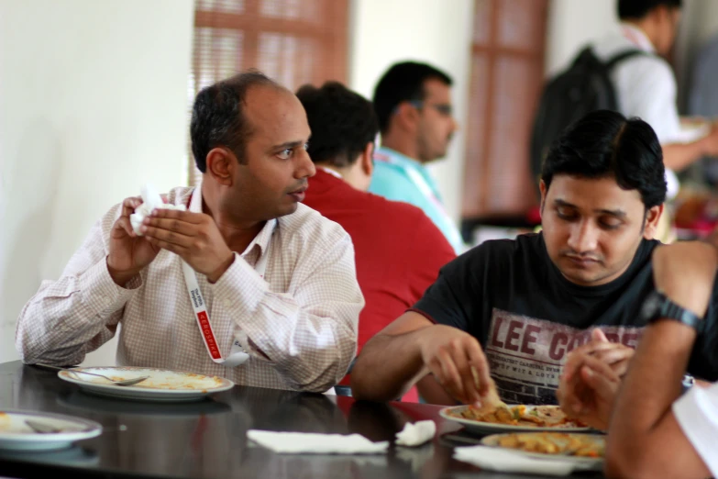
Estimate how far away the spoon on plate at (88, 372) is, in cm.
282.3
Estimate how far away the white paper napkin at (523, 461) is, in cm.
246.4
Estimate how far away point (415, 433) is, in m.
2.58
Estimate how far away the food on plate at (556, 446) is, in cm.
253.2
